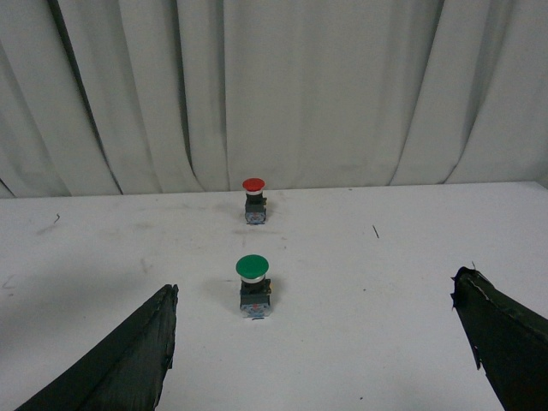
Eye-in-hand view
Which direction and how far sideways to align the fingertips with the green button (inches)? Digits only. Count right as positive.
-1.4
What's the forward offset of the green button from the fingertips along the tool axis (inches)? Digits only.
9.2
